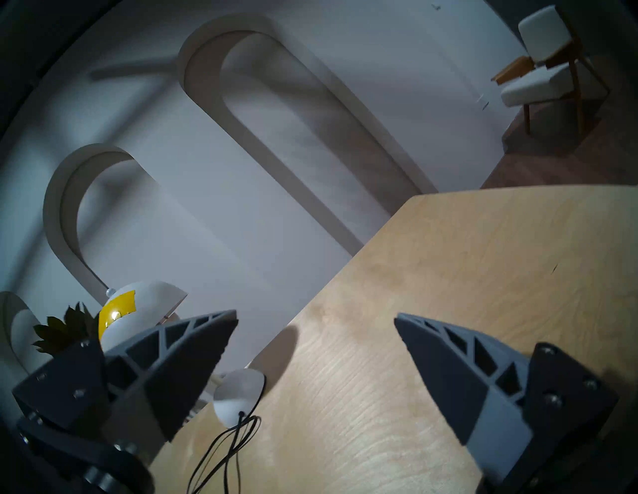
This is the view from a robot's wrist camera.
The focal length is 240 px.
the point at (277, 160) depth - 168 centimeters
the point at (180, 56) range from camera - 136 centimeters
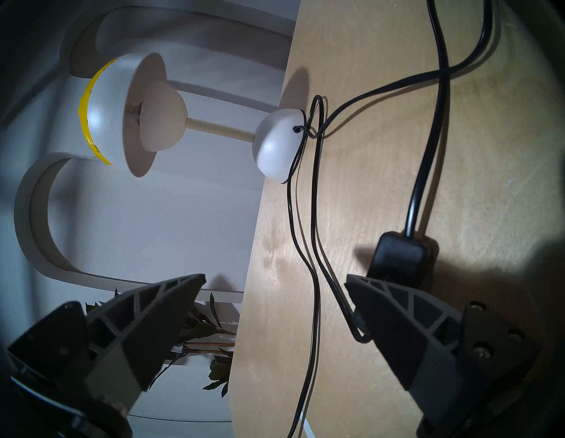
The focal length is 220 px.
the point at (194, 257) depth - 150 centimeters
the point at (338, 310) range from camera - 17 centimeters
